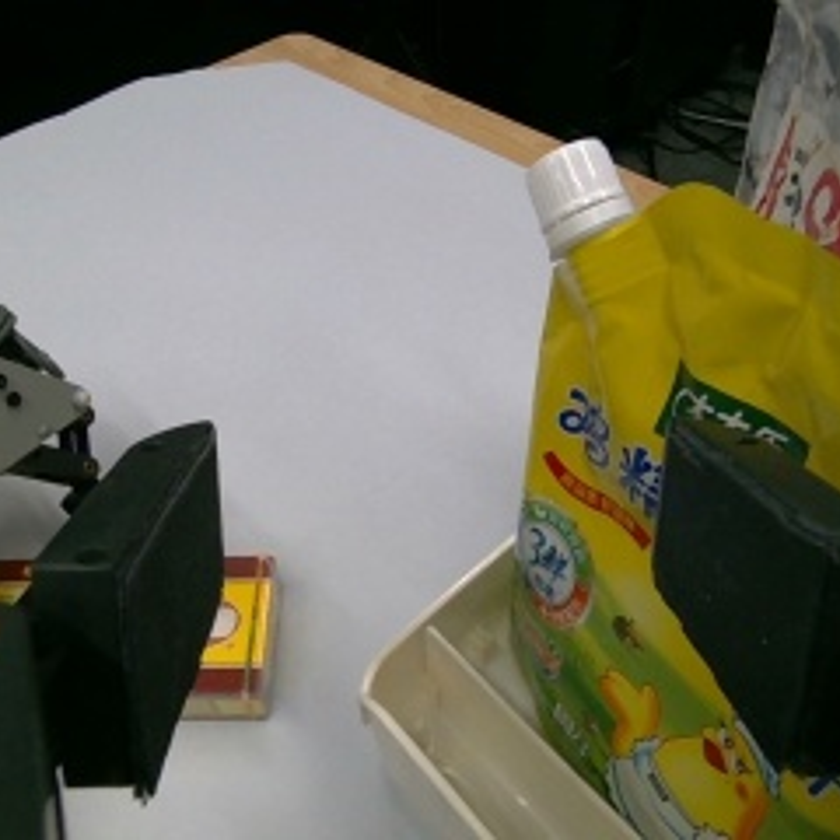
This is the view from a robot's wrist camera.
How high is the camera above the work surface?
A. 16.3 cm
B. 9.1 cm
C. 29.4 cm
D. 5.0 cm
C
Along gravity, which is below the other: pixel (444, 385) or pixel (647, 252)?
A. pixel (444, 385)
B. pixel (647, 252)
A
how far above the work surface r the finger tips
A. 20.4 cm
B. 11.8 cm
A
